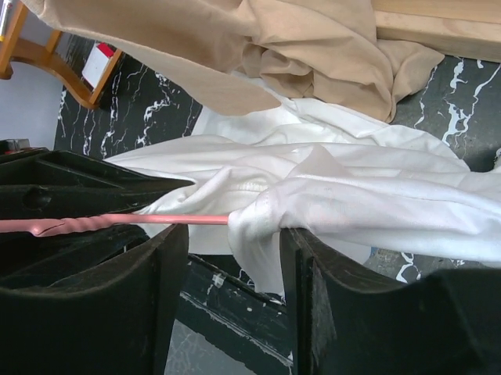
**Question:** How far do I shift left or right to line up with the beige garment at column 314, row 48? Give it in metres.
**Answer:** right: 0.082

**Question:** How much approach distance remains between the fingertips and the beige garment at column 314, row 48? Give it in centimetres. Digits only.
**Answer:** 24.9

